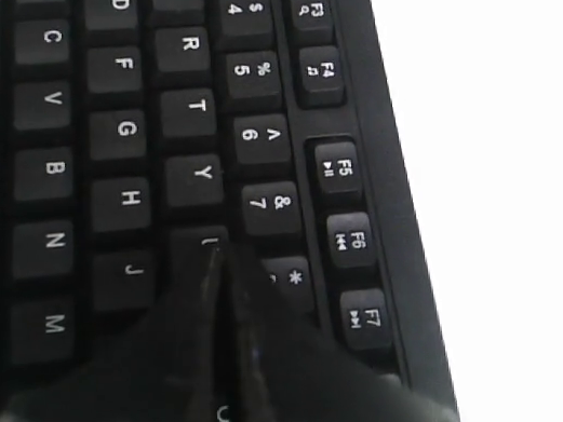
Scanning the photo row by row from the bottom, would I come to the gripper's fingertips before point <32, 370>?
no
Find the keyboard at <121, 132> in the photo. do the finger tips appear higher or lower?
lower
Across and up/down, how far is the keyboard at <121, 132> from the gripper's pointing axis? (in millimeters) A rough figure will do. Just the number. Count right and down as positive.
-26, -32
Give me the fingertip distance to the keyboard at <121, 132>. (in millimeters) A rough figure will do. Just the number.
54
